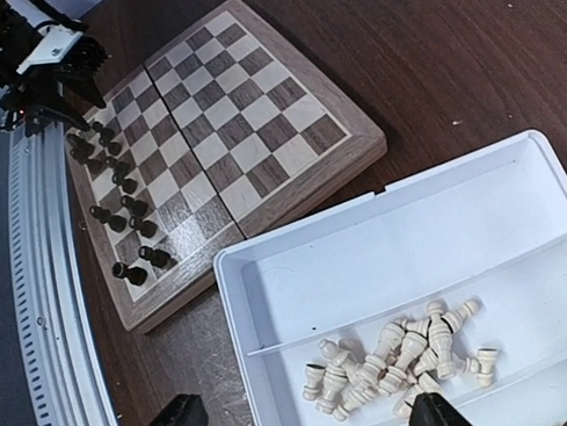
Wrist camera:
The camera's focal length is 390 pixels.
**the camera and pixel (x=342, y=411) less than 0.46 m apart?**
Yes.

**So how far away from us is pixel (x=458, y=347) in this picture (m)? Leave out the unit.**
0.258

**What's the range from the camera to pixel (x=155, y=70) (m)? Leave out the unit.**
0.434

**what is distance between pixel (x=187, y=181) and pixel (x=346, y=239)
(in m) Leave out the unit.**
0.155

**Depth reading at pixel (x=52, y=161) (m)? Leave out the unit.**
0.483

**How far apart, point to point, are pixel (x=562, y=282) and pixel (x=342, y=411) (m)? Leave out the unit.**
0.193

